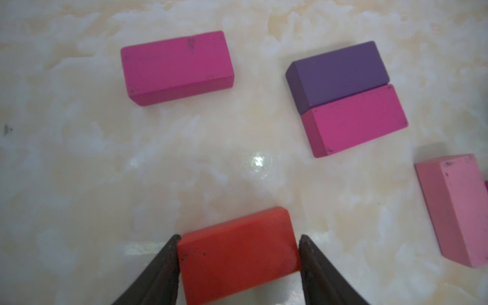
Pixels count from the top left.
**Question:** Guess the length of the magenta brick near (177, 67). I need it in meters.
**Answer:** about 0.059 m

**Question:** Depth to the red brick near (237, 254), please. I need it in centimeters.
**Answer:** about 8.5 cm

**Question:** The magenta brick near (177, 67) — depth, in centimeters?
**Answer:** about 9.7 cm

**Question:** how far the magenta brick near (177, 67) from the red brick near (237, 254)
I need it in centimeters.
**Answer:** about 9.9 cm

